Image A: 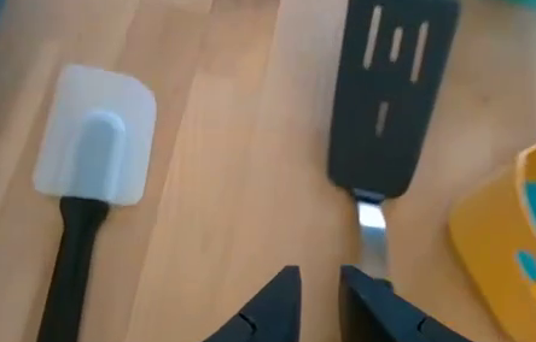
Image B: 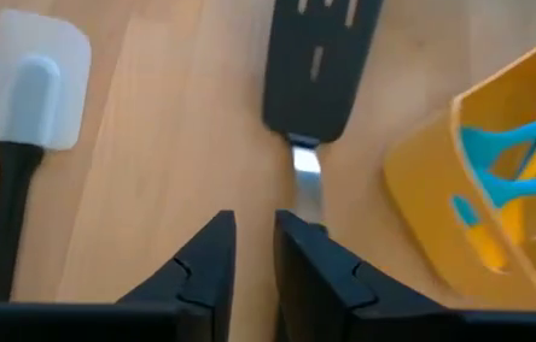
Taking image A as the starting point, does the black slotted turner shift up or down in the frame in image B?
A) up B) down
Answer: A)
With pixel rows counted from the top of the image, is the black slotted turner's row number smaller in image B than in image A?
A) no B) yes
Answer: B)
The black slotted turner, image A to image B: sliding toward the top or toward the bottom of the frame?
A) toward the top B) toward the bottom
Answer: A)
